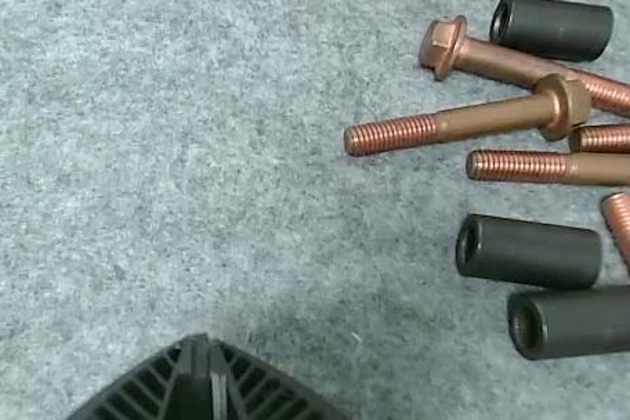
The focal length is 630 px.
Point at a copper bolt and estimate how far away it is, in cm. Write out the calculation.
Location: (448, 46)
Edge pixels: (423, 42), (610, 79)
Size in pixels = √((610 - 423)² + (79 - 42)²) = 191 px
Actual size ≈ 4.8 cm
Distance = focal length · actual size / size in pixels = 630 · 4.8 / 191 = 15.8 cm
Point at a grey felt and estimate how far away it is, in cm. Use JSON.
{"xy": [79, 163], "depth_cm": 14.0}
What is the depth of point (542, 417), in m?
0.133
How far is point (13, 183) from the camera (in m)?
0.137
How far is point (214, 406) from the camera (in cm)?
11.1
